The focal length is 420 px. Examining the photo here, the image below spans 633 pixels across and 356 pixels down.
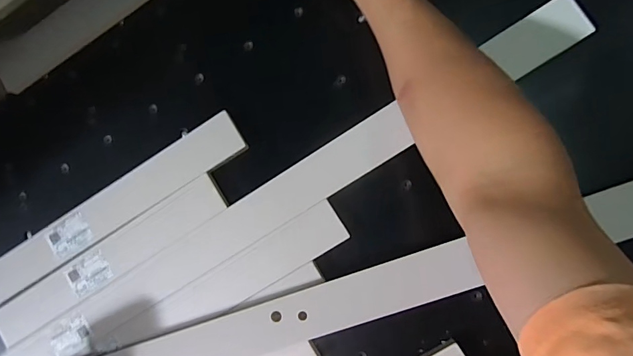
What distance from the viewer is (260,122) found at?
19.72 inches

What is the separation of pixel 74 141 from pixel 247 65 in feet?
0.798

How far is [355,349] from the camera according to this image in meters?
0.478

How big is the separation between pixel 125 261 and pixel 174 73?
240mm

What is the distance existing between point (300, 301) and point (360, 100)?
0.237m

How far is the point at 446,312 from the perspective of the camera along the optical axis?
1.552ft

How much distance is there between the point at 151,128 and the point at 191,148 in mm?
63

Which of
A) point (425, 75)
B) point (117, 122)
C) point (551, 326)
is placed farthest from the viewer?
point (117, 122)

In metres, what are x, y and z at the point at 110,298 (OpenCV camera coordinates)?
(-0.255, 0.149, 0.482)

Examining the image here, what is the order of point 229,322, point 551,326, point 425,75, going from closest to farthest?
point 551,326, point 425,75, point 229,322

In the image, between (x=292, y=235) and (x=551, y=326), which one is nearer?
(x=551, y=326)

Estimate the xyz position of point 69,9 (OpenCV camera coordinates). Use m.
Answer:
(-0.314, -0.213, 0.513)

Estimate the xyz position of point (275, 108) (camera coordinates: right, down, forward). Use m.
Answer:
(-0.051, -0.082, 0.502)

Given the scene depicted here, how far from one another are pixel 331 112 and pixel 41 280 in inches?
16.71

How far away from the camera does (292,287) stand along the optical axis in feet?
1.534

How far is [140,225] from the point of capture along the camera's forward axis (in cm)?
48.1

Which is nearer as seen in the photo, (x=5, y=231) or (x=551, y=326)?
(x=551, y=326)

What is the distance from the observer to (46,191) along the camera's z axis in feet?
1.672

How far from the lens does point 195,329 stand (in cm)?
46.5

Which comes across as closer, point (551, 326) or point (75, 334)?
point (551, 326)

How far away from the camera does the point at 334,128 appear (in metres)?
0.493

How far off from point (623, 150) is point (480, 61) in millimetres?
241

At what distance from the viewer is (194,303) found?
1.562ft
